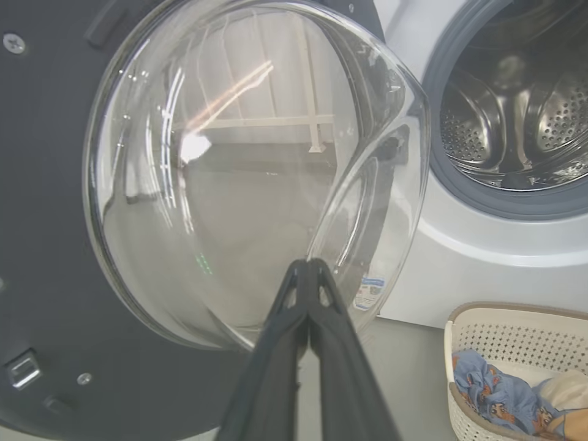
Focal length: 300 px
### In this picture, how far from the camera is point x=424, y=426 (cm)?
Estimated at 47.7 cm.

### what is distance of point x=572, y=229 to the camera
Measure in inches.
16.0 in from the camera.

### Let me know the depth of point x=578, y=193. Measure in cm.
Roughly 38.0 cm.

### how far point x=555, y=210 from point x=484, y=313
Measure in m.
Approximately 0.210 m.

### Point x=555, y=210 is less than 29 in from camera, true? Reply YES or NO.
YES

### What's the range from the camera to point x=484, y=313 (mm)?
I'd estimate 506 mm.

